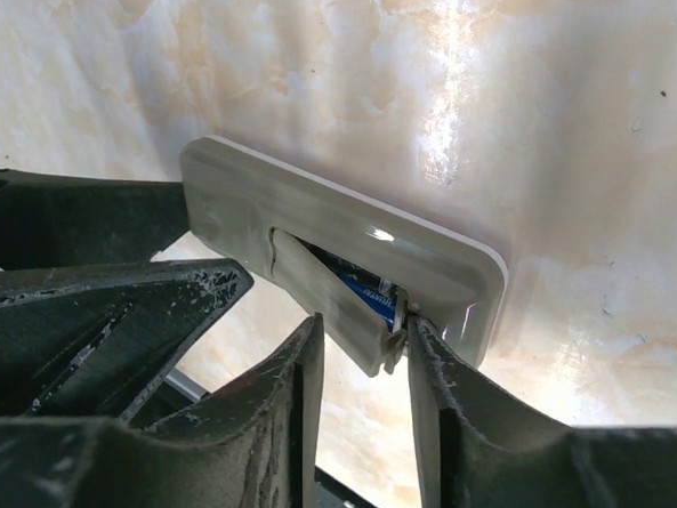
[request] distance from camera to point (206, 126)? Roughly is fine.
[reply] 204 millimetres
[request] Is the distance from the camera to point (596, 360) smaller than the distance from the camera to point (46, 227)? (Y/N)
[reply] Y
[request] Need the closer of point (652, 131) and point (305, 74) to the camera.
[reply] Point (652, 131)
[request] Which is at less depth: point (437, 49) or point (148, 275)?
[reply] Point (437, 49)
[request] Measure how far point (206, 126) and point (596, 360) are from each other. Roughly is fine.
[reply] 167 millimetres
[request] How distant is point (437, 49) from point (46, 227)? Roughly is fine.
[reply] 163 millimetres
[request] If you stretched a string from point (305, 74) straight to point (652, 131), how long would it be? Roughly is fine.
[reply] 102 millimetres
